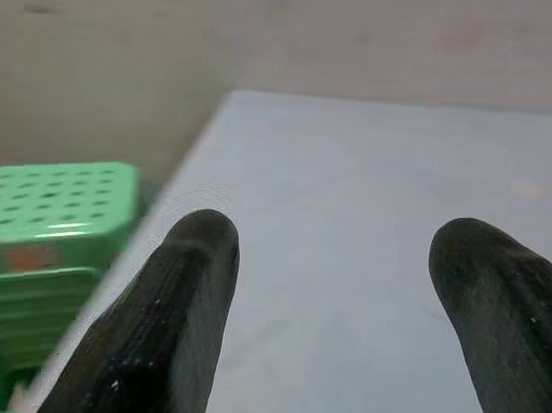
Compute the depth of the spot at x=308, y=66 in camera coordinates. [cm]
85.0 centimeters.

How far off is the spot at x=247, y=205 from whoever took this picture (cm)?
40.1 centimeters.

Please tell me the depth of the spot at x=399, y=57 as seen from the camera. [cm]
83.5 centimeters.

Between the spot at x=543, y=355 and the spot at x=80, y=192, which is further from where the shot was taken?
The spot at x=80, y=192.

